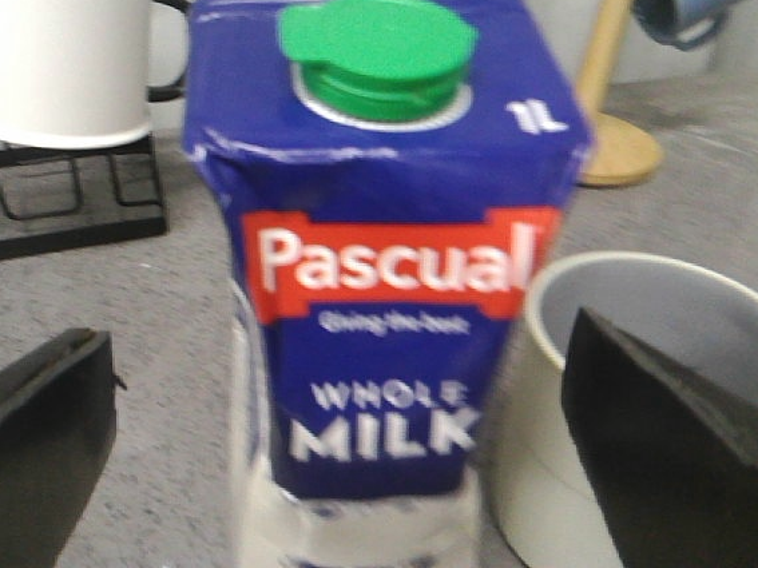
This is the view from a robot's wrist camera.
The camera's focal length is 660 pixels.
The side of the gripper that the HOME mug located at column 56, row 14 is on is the left.
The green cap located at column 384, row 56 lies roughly 6.2 centimeters from the fingertips.
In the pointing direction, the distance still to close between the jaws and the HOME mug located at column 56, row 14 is 23.0 centimeters.
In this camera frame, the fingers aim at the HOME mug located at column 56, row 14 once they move up.
